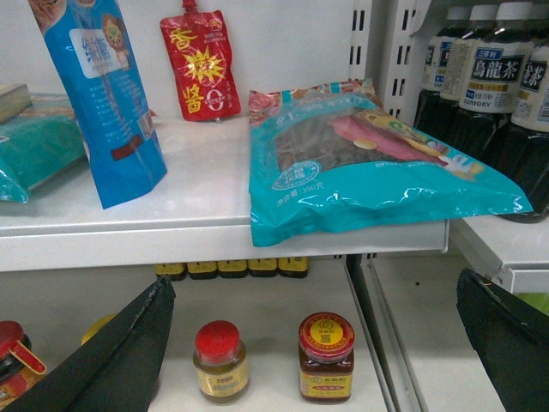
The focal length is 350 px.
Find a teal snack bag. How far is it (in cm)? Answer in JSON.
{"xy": [87, 39], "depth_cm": 25.3}
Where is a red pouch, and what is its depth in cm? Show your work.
Pixel: (195, 36)
Opposite edges: (173, 66), (231, 52)
Size in the image = √((231 − 173)² + (66 − 52)²) = 60 px
True size ≈ 9.1 cm
Depth = focal length × true size ÷ size in the image = 350 × 9.1 ÷ 60 = 53.1 cm
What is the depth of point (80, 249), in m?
0.281
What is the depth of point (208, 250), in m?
0.284
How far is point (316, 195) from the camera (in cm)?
25.5
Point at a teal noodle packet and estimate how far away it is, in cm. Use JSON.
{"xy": [338, 166], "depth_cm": 27.9}
